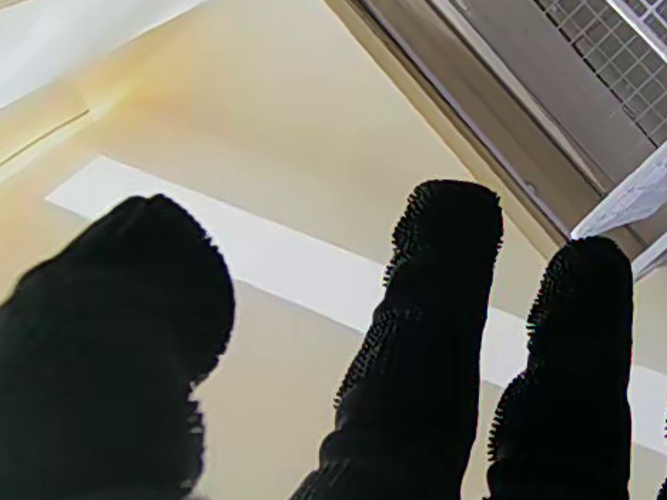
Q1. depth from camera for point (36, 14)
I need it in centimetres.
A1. 77.9 cm.

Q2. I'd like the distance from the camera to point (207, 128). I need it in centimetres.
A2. 67.6 cm.

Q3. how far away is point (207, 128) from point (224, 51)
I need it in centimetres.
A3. 6.6 cm.

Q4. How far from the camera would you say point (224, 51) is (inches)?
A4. 26.8 in.

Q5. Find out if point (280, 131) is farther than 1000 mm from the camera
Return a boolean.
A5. False

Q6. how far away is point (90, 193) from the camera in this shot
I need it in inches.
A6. 28.1 in.

